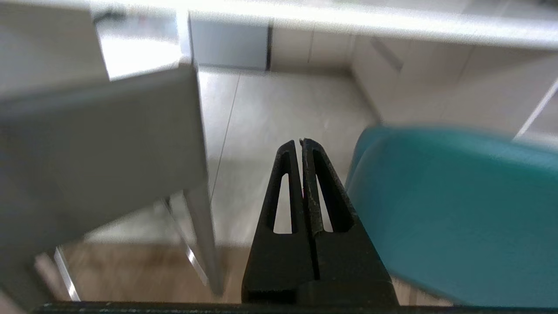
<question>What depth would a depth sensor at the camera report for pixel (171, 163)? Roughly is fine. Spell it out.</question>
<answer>fifty-one centimetres</answer>
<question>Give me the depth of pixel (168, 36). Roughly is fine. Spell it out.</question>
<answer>two hundred ninety-one centimetres</answer>
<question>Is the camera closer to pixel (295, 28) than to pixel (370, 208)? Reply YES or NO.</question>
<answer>NO</answer>
